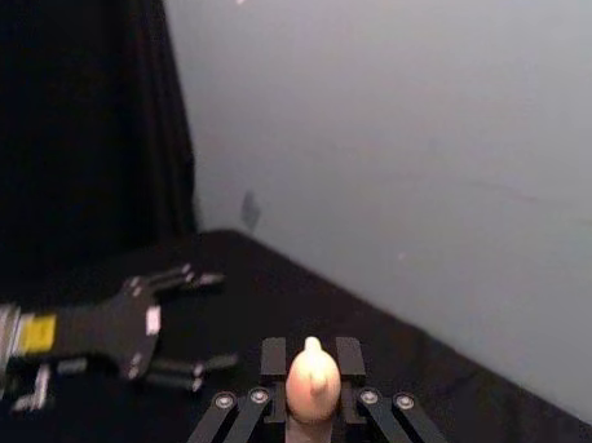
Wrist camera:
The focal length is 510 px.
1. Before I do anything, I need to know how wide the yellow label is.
22 millimetres
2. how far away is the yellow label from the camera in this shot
349 millimetres
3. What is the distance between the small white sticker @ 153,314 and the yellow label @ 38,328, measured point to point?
78 millimetres
